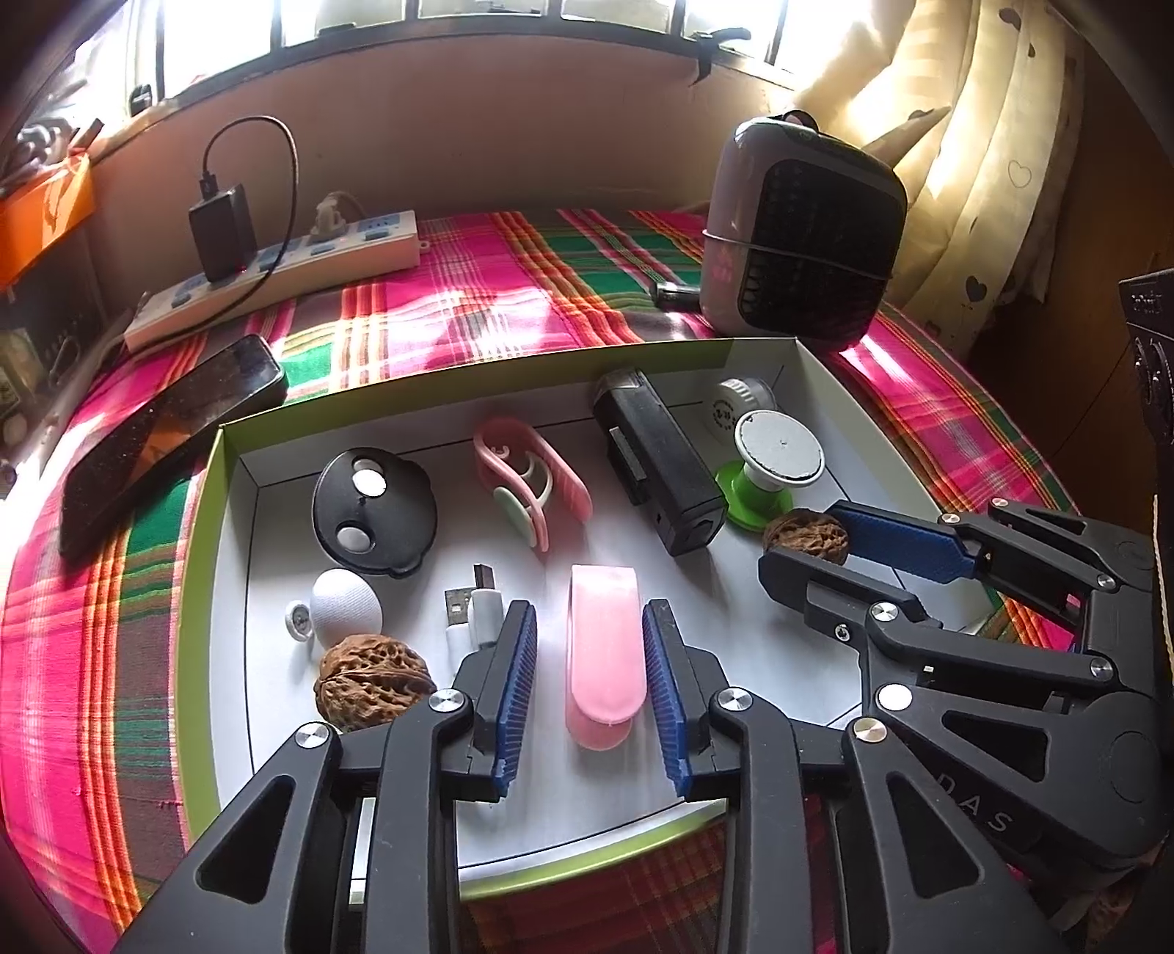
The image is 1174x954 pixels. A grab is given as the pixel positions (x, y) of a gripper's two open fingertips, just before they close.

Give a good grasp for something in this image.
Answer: [[466, 522], [574, 462]]

